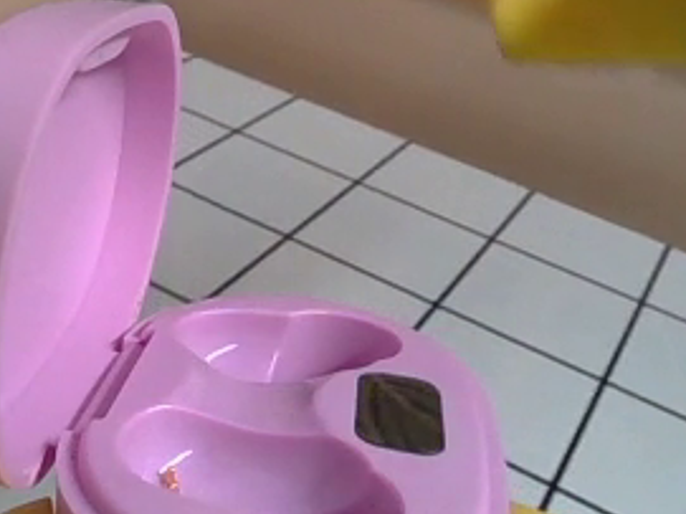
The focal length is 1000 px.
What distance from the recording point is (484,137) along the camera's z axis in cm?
81.3

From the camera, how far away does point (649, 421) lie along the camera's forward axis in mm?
540

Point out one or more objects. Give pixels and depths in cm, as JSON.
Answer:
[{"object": "rounded lid", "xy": [39, 249], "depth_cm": 9.6}, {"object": "lilac-purple oval plastic charging case", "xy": [279, 489], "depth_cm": 9.0}]

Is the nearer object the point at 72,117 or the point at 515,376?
the point at 72,117

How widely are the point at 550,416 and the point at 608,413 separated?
0.035 metres

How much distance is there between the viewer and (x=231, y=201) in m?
0.639

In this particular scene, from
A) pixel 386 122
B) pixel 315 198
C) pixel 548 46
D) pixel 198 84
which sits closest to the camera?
pixel 548 46

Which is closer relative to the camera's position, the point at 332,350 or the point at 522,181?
the point at 332,350

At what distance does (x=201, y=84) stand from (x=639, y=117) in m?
0.333

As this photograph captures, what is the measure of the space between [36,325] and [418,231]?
22.37 inches

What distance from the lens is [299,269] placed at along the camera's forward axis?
58.9cm

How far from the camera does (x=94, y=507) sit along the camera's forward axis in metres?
0.080

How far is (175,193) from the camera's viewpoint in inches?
24.91

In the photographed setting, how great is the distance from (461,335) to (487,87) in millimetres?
292

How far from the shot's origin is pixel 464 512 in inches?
3.27

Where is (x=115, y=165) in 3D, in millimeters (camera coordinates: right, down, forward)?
(-26, -11, 114)

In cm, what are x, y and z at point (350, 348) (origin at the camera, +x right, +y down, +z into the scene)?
(0.1, 1.1, 12.0)

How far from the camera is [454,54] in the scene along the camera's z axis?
798 mm
